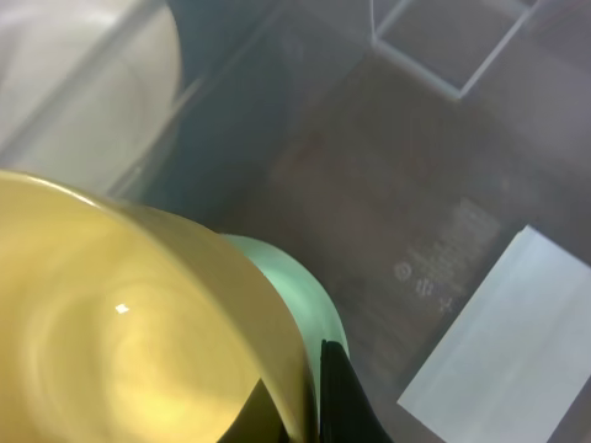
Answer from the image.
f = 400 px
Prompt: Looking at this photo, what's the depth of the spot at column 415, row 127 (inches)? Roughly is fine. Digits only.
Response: 10

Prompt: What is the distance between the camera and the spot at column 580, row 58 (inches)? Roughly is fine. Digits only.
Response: 10

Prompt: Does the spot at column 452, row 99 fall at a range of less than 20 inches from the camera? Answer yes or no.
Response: yes

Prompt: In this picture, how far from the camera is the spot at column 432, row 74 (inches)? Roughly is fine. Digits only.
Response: 10

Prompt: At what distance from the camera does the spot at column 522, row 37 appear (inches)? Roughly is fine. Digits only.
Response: 10

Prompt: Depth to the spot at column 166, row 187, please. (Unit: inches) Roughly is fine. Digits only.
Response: 10

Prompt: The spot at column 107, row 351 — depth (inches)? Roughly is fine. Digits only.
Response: 5

